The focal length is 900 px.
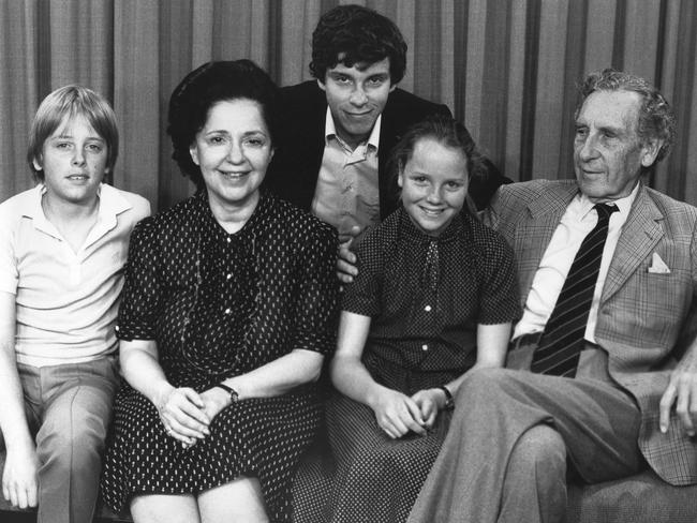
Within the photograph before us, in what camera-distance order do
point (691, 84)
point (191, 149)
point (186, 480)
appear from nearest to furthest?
point (186, 480), point (191, 149), point (691, 84)

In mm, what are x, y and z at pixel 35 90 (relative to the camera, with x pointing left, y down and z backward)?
(993, -543, -2848)

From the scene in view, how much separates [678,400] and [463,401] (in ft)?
1.60

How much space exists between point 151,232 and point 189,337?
269 millimetres

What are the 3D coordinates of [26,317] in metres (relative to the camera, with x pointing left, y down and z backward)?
(0.80, 0.14, -2.23)

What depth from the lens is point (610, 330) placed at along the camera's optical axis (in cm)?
221

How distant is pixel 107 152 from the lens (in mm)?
2285

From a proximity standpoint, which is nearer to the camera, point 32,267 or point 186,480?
point 186,480

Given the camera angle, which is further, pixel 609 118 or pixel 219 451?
pixel 609 118

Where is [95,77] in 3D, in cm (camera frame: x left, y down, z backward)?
(79, -58, -281)

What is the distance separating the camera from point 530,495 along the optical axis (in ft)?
5.70

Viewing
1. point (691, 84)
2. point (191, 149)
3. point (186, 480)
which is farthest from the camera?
point (691, 84)

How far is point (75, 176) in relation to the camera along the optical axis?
2.21m

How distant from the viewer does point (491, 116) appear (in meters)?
2.79

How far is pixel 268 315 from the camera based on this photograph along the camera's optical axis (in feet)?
6.88

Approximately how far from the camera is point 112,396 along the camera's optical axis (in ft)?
7.12

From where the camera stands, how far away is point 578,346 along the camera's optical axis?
2219 millimetres

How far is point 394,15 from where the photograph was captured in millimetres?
2762

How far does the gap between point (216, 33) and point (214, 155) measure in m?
0.88

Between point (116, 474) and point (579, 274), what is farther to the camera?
point (579, 274)

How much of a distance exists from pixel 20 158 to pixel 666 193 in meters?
2.06

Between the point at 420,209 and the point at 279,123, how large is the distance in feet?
1.32

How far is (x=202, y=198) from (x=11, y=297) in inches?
20.9
